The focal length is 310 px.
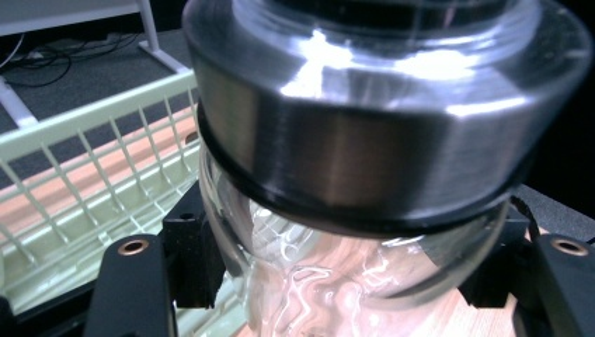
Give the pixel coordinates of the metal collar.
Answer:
(365, 127)

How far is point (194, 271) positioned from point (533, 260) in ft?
0.260

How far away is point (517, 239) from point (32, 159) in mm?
1579

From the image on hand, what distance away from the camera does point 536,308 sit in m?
0.067

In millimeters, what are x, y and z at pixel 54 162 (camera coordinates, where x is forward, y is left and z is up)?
(280, 226, 6)

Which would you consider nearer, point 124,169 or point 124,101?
point 124,101

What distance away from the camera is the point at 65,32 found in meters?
1.753

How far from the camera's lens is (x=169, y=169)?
38.6 centimetres

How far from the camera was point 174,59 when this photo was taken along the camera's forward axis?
5.919 feet

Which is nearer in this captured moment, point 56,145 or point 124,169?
point 124,169

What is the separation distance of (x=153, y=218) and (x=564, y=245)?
36.6 cm

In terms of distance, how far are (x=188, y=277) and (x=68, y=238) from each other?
0.324m

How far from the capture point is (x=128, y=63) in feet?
5.711

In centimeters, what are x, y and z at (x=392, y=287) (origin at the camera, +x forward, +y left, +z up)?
(7.0, -2.2, -2.7)

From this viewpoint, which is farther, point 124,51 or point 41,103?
point 124,51

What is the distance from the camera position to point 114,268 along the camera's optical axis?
0.205 ft

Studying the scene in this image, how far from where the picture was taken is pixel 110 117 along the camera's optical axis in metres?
0.303

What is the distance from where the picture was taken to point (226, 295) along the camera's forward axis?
0.324m
